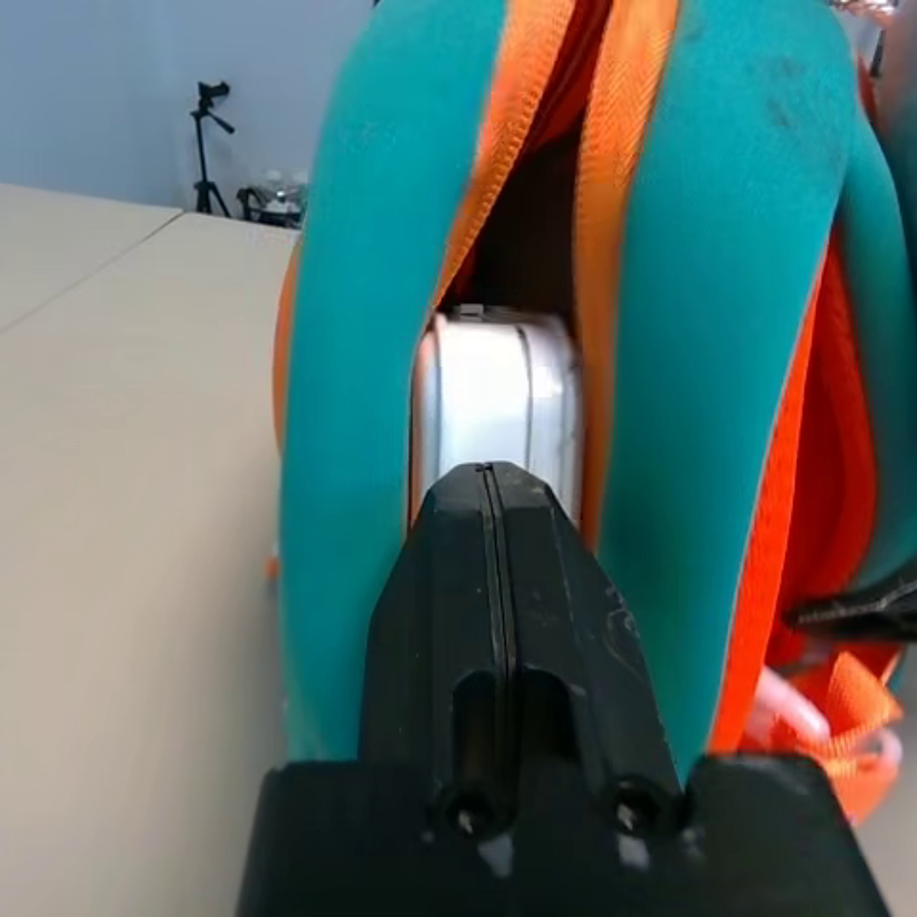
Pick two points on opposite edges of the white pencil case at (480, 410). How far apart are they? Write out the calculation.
Actual span: about 2.5 cm
Endpoints: (411, 409), (581, 413)
Span in pixels = sqrt((581 - 411)^2 + (413 - 409)^2) = 170 px
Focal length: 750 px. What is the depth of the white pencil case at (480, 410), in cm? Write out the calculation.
Depth = focal length * actual span / span in pixels = 750 * 2.5 / 170 = 11.0 cm
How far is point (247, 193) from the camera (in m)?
2.29
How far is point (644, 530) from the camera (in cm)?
11.4
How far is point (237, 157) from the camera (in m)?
2.31
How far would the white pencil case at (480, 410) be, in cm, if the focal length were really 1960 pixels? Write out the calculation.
Depth = focal length * actual span / span in pixels = 1960 * 2.5 / 170 = 28.8 cm
